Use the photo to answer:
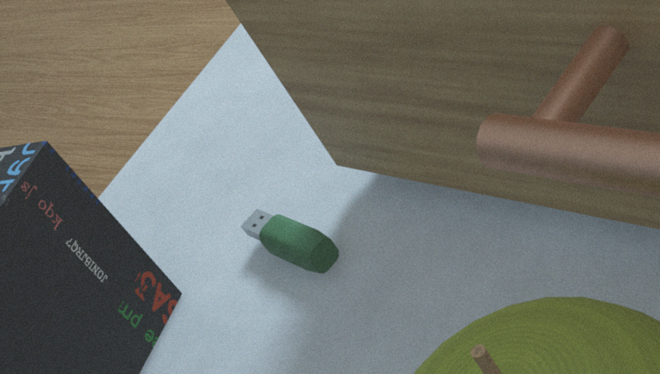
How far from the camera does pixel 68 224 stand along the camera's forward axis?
304 millimetres

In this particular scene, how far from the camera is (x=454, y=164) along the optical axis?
285 millimetres

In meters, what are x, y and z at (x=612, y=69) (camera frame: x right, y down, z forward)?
(0.055, -0.023, 0.204)

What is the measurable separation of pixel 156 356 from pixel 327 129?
89mm

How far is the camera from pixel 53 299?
0.976 ft

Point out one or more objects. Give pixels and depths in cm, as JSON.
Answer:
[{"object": "plug", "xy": [293, 241], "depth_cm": 31.3}]

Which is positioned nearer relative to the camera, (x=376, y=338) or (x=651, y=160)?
(x=651, y=160)

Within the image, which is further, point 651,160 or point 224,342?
point 224,342

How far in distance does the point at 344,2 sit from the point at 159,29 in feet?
7.795

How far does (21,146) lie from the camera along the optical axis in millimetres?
304

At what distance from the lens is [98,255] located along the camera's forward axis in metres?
0.313

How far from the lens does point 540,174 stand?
19.3cm

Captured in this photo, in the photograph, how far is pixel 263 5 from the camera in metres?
0.282

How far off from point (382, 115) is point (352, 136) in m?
0.023

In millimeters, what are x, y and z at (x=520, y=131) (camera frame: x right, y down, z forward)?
(35, -10, 194)

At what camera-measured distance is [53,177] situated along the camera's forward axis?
301 mm

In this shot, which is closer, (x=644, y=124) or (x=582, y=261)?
(x=644, y=124)

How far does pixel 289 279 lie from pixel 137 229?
0.285 feet
